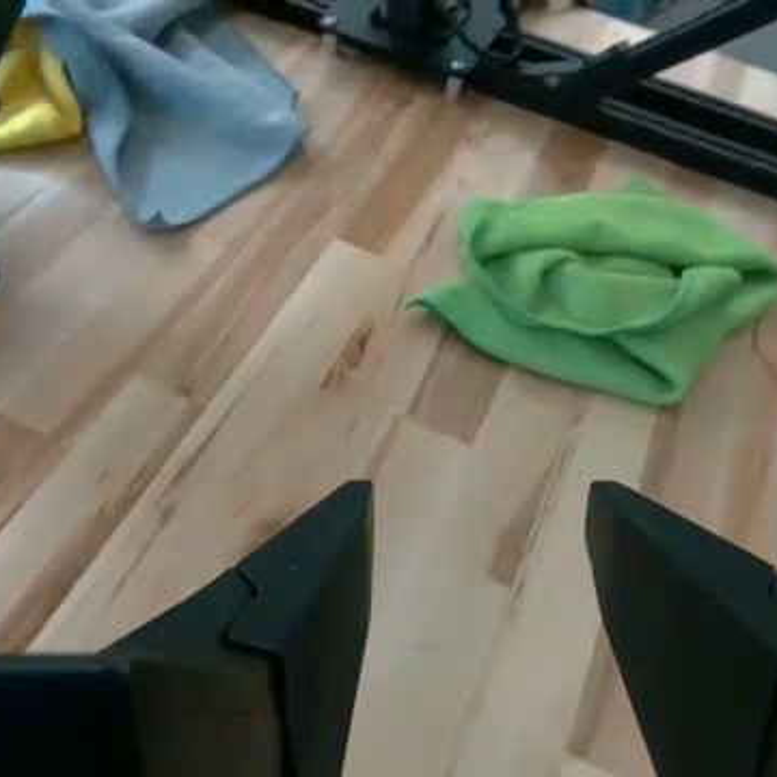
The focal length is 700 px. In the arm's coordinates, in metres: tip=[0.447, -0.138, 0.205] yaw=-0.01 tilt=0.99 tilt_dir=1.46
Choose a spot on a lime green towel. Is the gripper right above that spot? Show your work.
Lime green towel: pixel (607, 290)
Where the gripper would land: (383, 753)
Offset right in the image: about 0.117 m
Offset up in the image: about 0.234 m
Image right, in the arm's axes = (cos(yaw), sin(yaw)) = (cos(-0.01), sin(-0.01)) = (1.000, -0.010)
Image up, in the arm's axes = (-sin(yaw), cos(yaw)) = (0.010, 1.000)
Move = offset right * image right + offset up * image up = 0.117 * (1.000, -0.010) + 0.234 * (0.010, 1.000) = (0.119, 0.233) m
Goal = tip + move = (0.447, -0.138) + (0.119, 0.233) = (0.566, 0.095) m
Distance to move = sqrt(0.119^2 + 0.233^2) = 0.262 m
Lined up (within 0.02 m)? 0.262 >= 0.02, so no
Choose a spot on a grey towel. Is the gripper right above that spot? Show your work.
Grey towel: pixel (195, 121)
Where the gripper would land: (383, 753)
Offset right in the image: about -0.141 m
Offset up in the image: about 0.375 m
Image right, in the arm's axes = (cos(yaw), sin(yaw)) = (cos(-0.01), sin(-0.01)) = (1.000, -0.010)
Image up, in the arm's axes = (-sin(yaw), cos(yaw)) = (0.010, 1.000)
Move = offset right * image right + offset up * image up = -0.141 * (1.000, -0.010) + 0.375 * (0.010, 1.000) = (-0.137, 0.376) m
Goal = tip + move = (0.447, -0.138) + (-0.137, 0.376) = (0.310, 0.238) m
Distance to move = sqrt((-0.137)^2 + 0.376^2) = 0.400 m
Lined up (within 0.02 m)? 0.400 >= 0.02, so no
